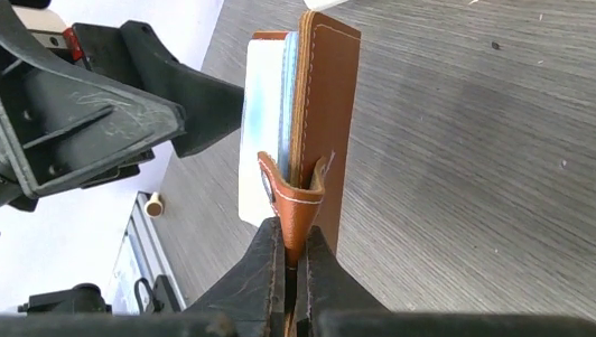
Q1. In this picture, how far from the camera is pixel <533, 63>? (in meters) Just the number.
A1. 0.242

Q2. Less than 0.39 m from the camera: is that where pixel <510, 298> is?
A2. yes

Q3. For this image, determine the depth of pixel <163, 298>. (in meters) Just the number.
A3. 0.582

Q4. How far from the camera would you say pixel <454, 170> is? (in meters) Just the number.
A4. 0.270

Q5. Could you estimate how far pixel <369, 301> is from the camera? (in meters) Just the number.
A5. 0.086

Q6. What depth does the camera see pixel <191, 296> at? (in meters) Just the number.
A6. 0.533

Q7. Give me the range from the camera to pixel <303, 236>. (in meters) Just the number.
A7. 0.121

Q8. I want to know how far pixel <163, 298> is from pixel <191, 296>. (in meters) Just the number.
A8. 0.069

